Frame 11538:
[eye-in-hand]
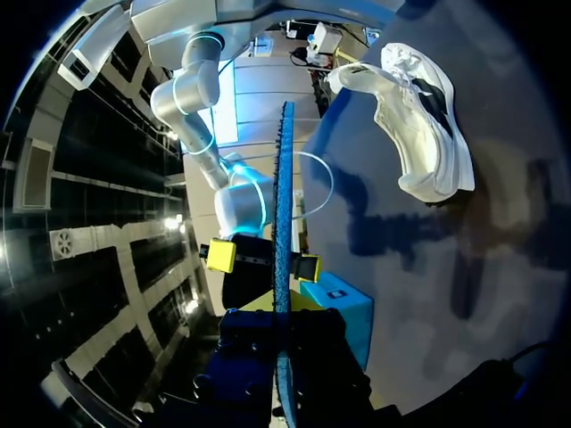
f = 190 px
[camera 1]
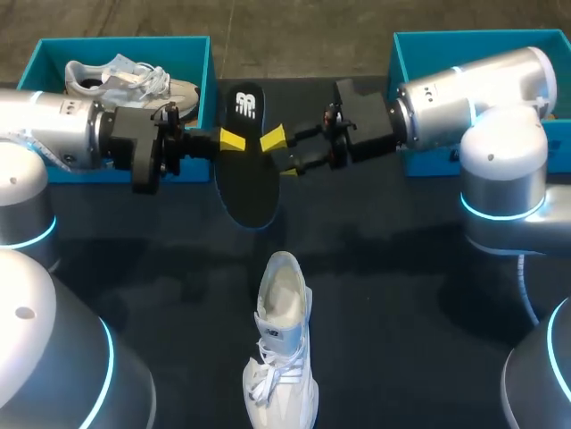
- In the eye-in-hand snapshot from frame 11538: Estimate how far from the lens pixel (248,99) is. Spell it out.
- Two hundred twelve centimetres
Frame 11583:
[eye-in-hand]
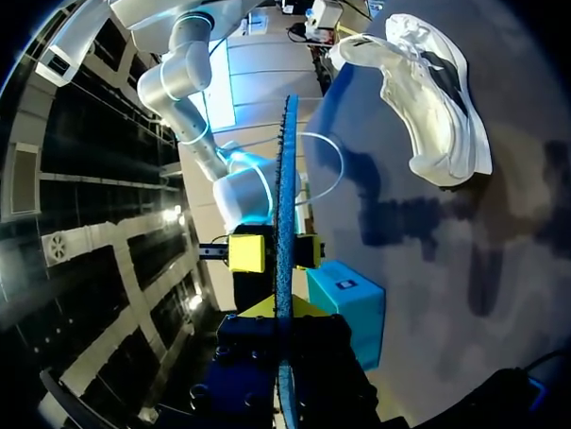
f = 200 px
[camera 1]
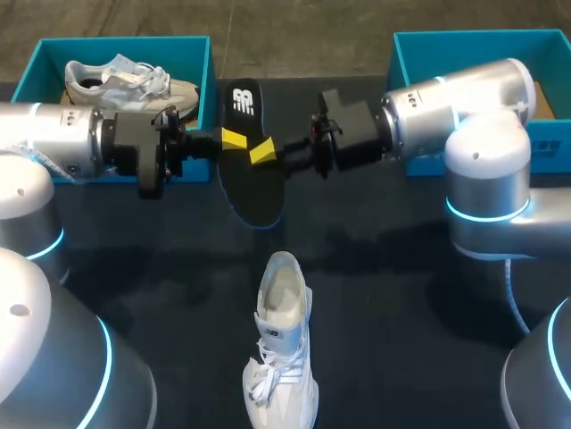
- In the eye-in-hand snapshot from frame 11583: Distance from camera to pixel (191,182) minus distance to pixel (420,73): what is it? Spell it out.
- Two hundred two centimetres
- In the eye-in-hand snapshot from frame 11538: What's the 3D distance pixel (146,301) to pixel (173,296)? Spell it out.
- One hundred twenty-nine centimetres
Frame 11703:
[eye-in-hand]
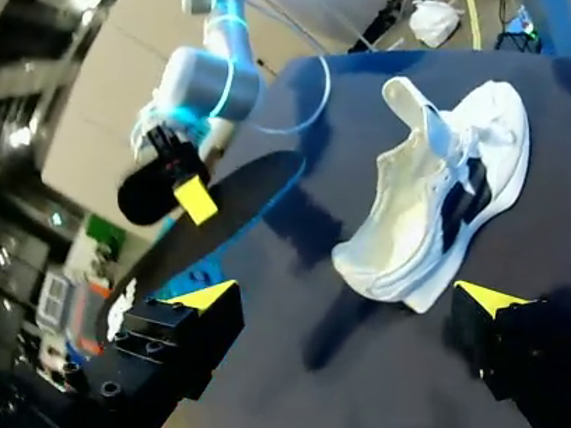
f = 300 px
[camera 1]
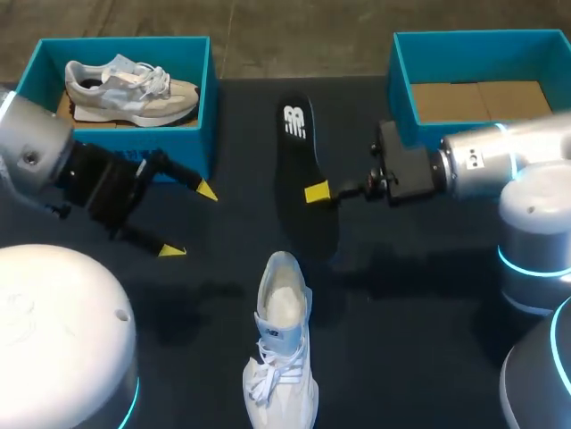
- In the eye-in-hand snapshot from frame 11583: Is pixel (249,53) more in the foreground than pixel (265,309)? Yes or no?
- No
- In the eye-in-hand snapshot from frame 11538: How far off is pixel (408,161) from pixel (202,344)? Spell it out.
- Eight hundred fourteen centimetres
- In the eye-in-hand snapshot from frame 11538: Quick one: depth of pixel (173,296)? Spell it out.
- Five hundred twenty-three centimetres
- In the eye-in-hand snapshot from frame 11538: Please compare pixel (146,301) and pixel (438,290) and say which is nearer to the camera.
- Pixel (438,290)
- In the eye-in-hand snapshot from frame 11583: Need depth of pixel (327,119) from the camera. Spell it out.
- Sixty-eight centimetres
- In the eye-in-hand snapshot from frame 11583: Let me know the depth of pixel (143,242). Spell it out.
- Four hundred forty-six centimetres
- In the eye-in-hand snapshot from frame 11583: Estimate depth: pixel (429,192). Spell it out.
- Twenty-eight centimetres
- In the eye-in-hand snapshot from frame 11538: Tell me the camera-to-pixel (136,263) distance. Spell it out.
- Three hundred ninety-two centimetres
